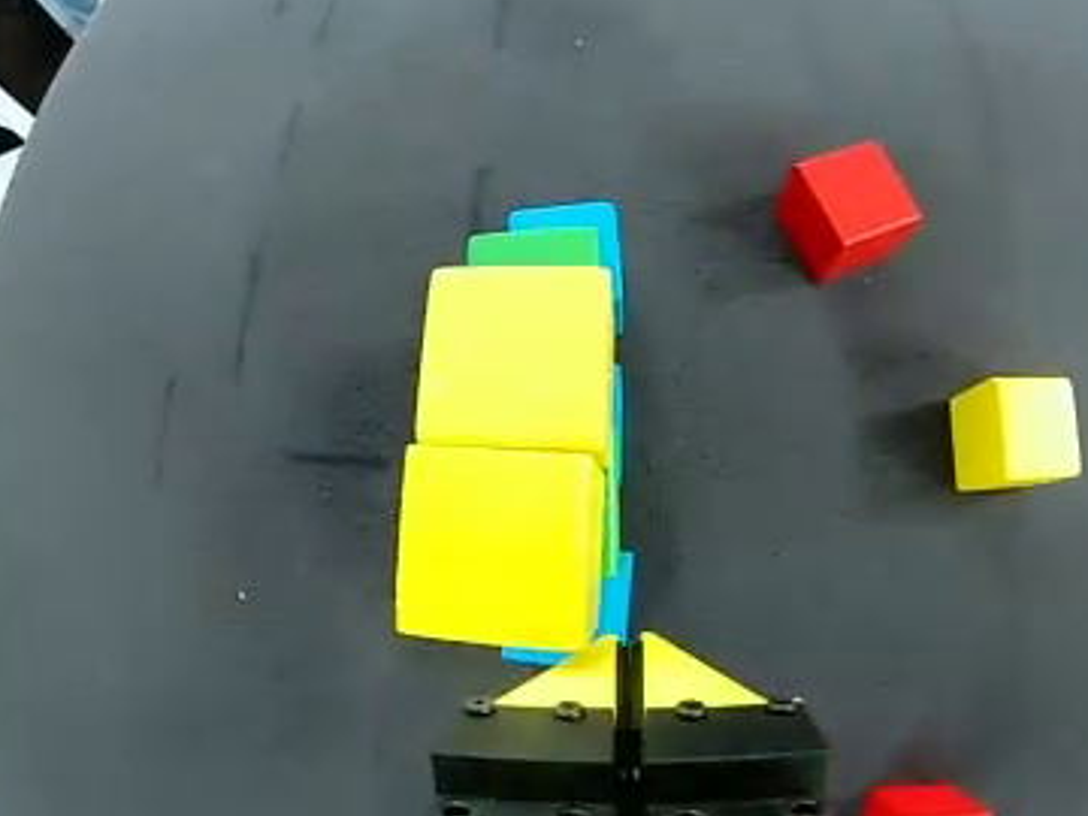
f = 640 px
1. Could you tell me the width of the placed yellow cube at 515,373? I need it in inches.
1.2in
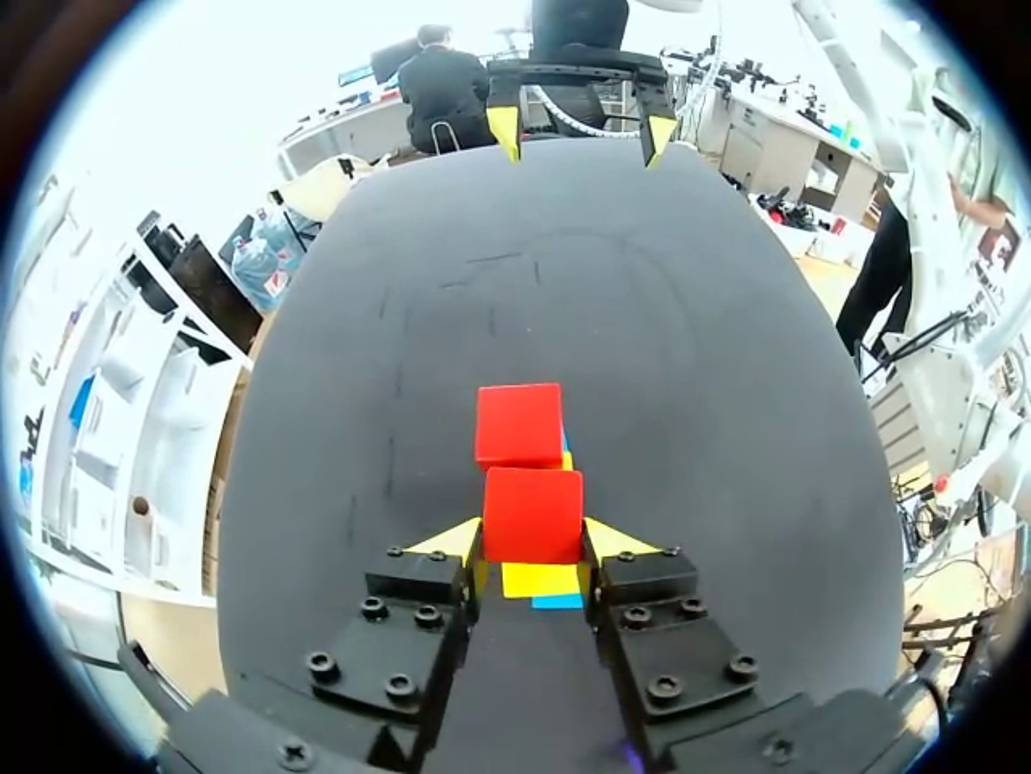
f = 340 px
2. Could you tell me the width of the red cube at 532,507? I need it in inches.
1.2in
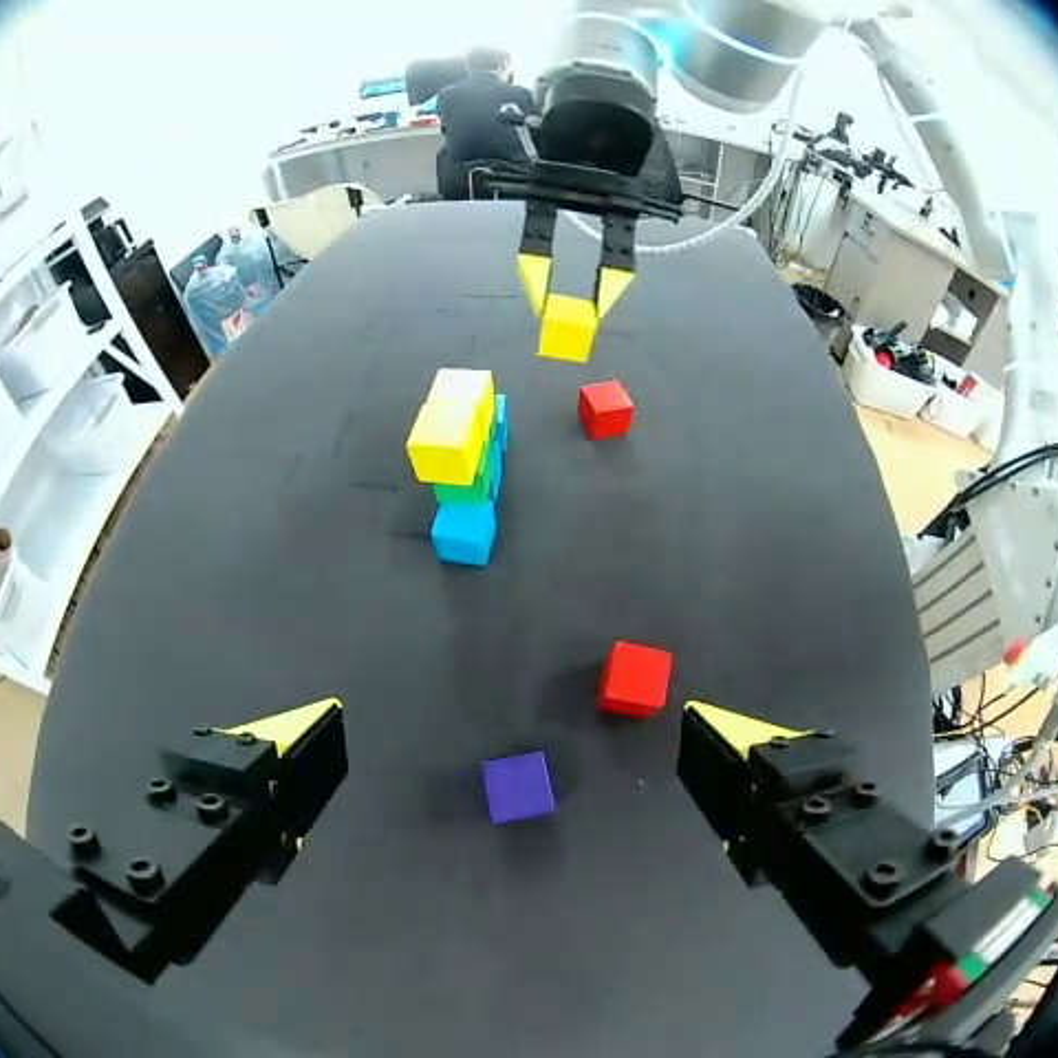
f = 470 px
3. Could you tell me the width of the blue cube at 461,530? I need it in inches.
1.4in
